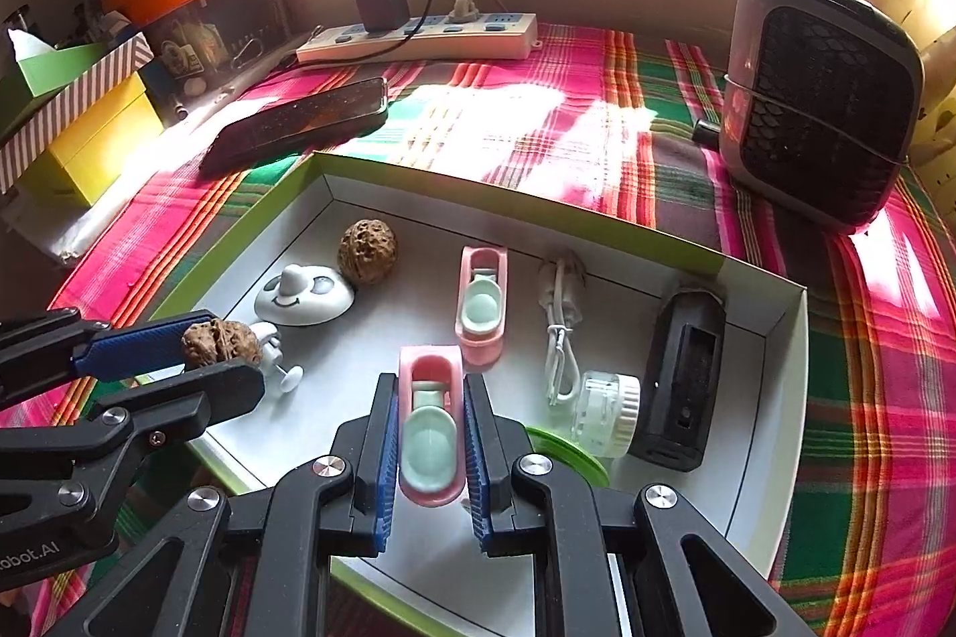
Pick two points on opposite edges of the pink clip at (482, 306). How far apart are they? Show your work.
Actual span ≈ 1.7 cm
Edge pixels: (457, 305), (505, 307)
Span in the image = √((505 - 457)² + (307 - 305)²) = 48 px
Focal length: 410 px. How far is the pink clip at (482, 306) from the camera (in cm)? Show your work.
Distance = focal length × actual span / span in the image = 410 × 1.7 / 48 = 14.5 cm
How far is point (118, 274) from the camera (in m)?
0.25
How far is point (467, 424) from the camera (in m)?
0.10
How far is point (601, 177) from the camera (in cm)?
20.7
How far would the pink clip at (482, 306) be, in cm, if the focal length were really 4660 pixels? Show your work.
Distance = focal length × actual span / span in the image = 4660 × 1.7 / 48 = 165.0 cm
